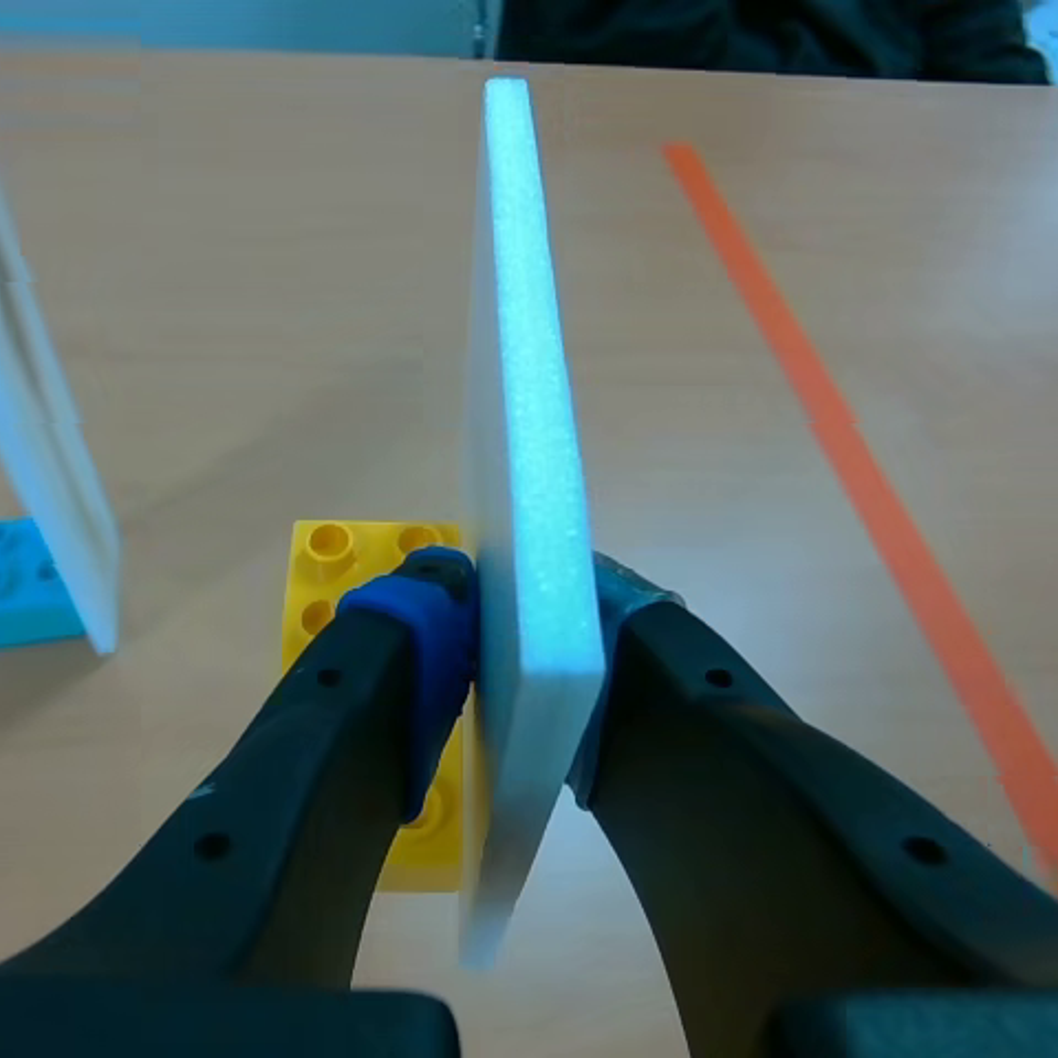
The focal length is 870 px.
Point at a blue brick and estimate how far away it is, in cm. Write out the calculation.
Pixel: (16, 585)
Opposite edges: (6, 518), (27, 644)
Size in pixels = √((27 − 6)² + (644 − 518)²) = 128 px
Real size ≈ 3.8 cm
Depth = focal length × real size / size in pixels = 870 × 3.8 / 128 = 25.8 cm
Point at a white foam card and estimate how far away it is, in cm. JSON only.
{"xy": [525, 417], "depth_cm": 8.8}
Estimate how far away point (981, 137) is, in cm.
49.0
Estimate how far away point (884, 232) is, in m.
0.422
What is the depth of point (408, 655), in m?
0.103
